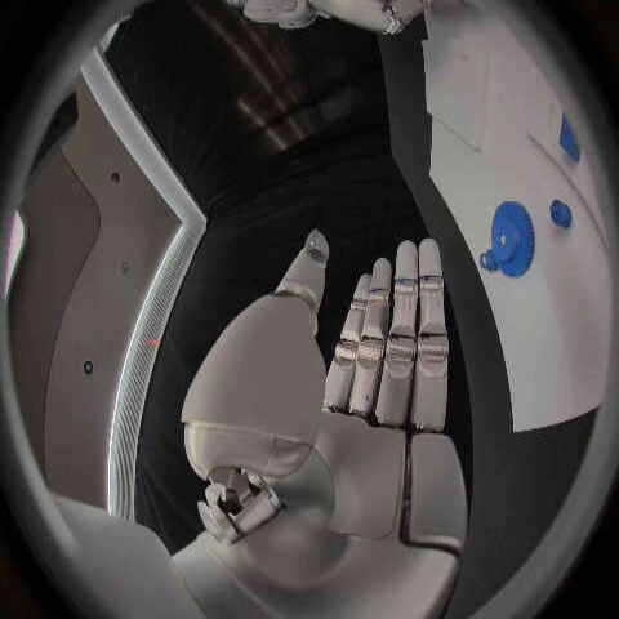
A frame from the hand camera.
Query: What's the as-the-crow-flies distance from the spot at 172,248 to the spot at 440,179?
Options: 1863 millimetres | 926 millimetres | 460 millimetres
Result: 1863 millimetres
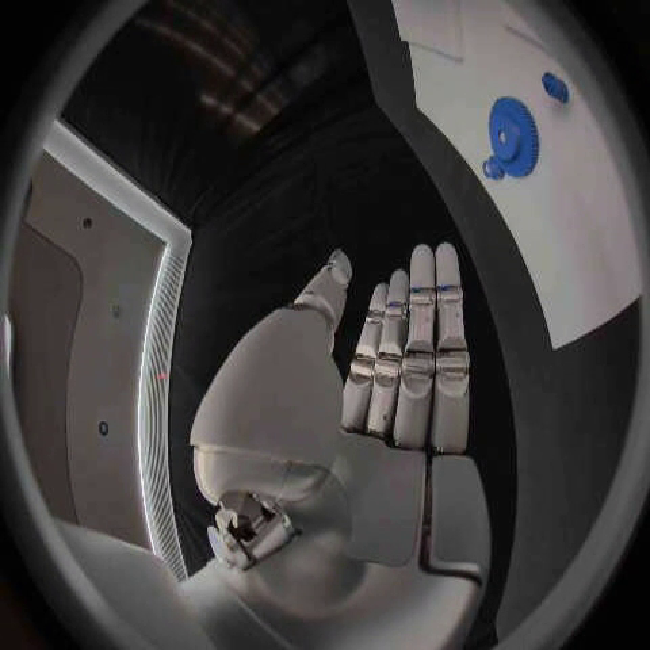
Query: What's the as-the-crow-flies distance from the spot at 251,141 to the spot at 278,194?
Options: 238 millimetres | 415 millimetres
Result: 415 millimetres
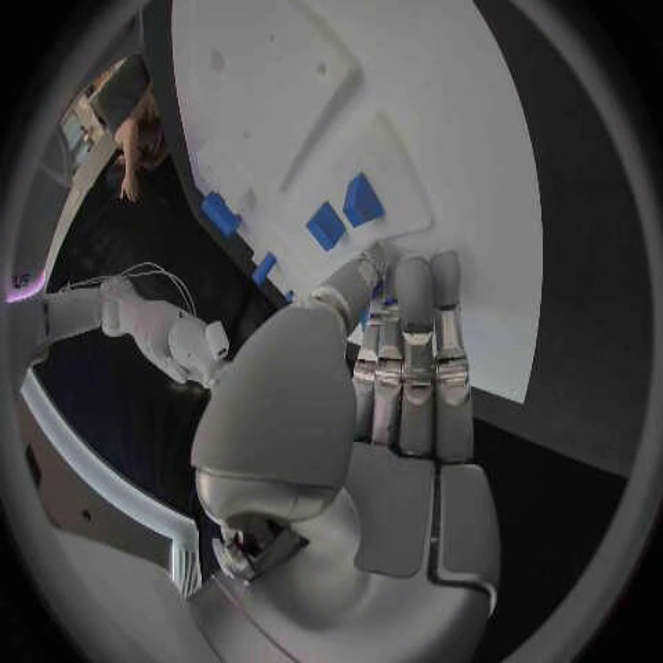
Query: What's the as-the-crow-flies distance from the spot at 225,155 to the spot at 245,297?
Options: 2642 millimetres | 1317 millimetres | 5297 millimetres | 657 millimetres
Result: 657 millimetres
